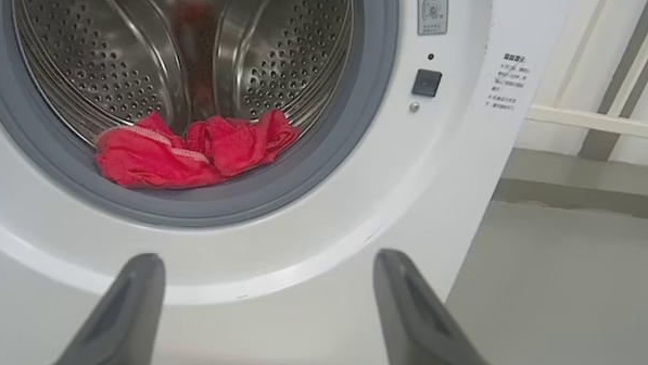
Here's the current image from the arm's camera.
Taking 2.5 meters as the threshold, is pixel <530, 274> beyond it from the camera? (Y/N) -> N
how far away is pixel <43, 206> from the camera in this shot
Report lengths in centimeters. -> 43.3 centimeters
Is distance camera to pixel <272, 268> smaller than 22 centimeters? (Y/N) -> N
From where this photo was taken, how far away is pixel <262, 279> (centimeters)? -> 51.6 centimeters
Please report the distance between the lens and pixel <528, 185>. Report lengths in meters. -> 1.373 meters
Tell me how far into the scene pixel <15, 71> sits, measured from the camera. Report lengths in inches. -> 15.1 inches
